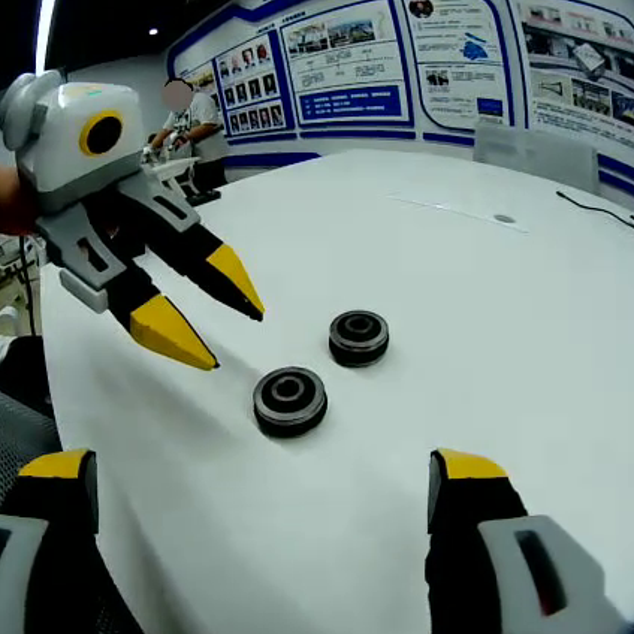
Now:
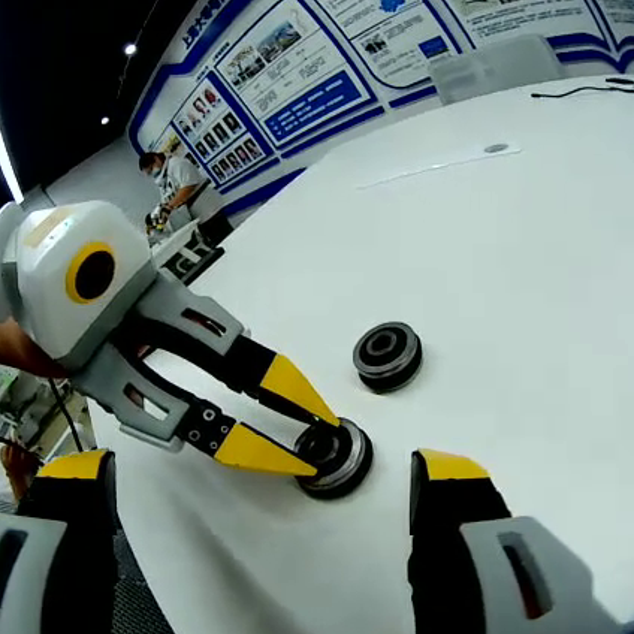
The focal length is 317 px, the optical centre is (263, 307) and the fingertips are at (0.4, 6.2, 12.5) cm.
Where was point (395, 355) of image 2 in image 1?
[368, 337]
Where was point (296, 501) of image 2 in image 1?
[242, 426]
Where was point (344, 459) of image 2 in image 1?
[302, 405]
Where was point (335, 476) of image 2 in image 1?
[288, 416]
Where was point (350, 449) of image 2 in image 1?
[311, 399]
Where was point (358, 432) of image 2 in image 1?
[320, 388]
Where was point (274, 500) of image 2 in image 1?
[217, 417]
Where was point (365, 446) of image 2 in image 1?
[323, 401]
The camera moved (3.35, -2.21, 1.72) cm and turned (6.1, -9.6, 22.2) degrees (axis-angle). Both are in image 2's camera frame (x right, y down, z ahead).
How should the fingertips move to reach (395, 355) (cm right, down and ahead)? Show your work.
Match in image 1: (368, 337)
Lens distortion: small
With the camera's turn undone = (368, 337) rotated by (-6.1, 9.6, -22.2) degrees = (442, 318)
Shift in x = 442 - 395 = 47 px
Pixels from centre = 442 - 263 = 179 px
Depth = (focal length · move right - pixels from centre · move ahead) / shift = (317 · 3.35 - 179 · 1.72) / 47 = (1061.95 - 307.88) / 47 = 754.07 / 47 = 16.0 cm
Right of the camera ≈ 7.2 cm
Down from the camera ≈ 2.6 cm
Offset = (right, down, depth) - fingertips = (7.2, 2.6, 16.0) - (0.4, 6.2, 12.5) = (6.8, -3.6, 3.5) cm
Would the fingertips close on that exact spot? no
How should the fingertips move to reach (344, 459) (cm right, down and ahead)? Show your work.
Match in image 1: (302, 405)
Lens distortion: too large to triangulate
Depth ≈ 13.5 cm
Right of the camera ≈ 3.9 cm
Down from the camera ≈ 7.2 cm
Offset = (right, down, depth) - fingertips = (3.9, 7.2, 13.5) - (0.4, 6.2, 12.5) = (3.5, 1.0, 1.0) cm
Would the fingertips close on that exact spot? maybe
